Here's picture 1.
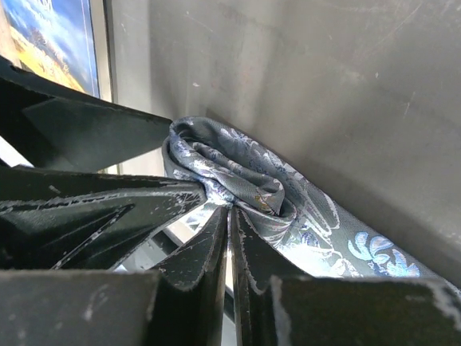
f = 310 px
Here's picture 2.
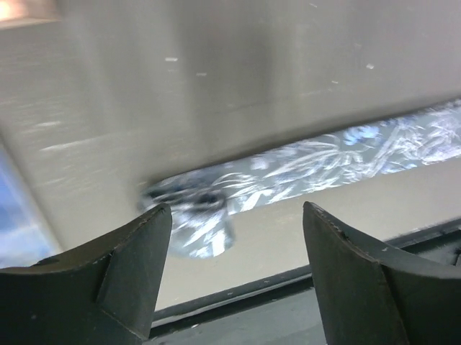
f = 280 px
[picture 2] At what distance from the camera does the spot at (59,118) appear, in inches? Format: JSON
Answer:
{"value_in": 7.1}
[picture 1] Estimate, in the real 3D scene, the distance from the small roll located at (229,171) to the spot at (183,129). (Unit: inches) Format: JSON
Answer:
{"value_in": 1.3}
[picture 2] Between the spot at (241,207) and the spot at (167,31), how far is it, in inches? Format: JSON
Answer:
{"value_in": 5.5}
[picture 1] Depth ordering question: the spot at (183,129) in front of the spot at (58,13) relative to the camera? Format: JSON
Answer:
{"value": true}
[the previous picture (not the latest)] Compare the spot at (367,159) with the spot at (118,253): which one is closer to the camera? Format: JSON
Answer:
{"value": "spot at (367,159)"}
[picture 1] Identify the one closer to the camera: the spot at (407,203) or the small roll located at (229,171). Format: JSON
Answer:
{"value": "spot at (407,203)"}
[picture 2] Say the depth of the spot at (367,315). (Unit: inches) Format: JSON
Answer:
{"value_in": 2.9}
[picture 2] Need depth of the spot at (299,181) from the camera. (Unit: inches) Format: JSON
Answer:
{"value_in": 9.2}
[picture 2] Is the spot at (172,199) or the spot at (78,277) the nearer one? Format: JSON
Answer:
{"value": "spot at (78,277)"}
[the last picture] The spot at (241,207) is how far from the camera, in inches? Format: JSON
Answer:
{"value_in": 9.3}
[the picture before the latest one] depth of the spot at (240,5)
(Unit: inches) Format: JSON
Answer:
{"value_in": 4.7}
